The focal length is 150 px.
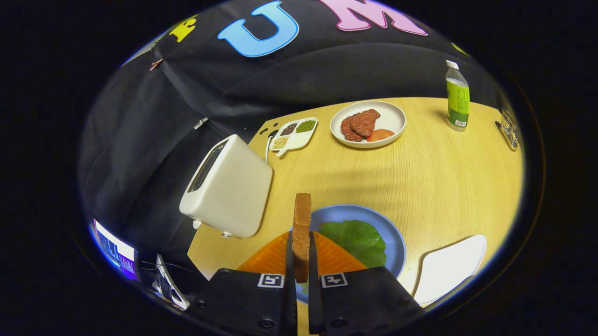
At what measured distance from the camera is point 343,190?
0.285 m

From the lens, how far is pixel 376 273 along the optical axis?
0.061m

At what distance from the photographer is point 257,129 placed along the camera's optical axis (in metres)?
0.856

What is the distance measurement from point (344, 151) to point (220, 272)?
34.7 centimetres

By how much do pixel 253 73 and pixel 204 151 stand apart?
61.8cm

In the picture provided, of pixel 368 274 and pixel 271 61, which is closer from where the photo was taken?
pixel 368 274

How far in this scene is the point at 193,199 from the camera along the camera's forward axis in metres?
0.219

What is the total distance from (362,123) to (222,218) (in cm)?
39.3

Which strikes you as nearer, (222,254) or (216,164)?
(216,164)

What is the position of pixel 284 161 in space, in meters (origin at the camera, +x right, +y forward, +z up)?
(-0.052, 0.437, 0.043)

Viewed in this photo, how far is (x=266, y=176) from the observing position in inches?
14.96

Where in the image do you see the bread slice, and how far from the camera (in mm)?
(302, 228), 121 mm

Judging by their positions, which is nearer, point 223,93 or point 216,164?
point 216,164

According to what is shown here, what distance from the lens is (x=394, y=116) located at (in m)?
0.329

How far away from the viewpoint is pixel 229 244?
1.059ft

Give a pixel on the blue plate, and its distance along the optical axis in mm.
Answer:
(394, 238), 166 mm

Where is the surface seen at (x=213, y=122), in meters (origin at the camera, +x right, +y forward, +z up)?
(-0.588, 0.828, 0.386)

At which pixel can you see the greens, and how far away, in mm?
(357,241), 194 mm

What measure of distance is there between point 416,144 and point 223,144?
440mm

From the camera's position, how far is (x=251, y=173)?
33.4 centimetres
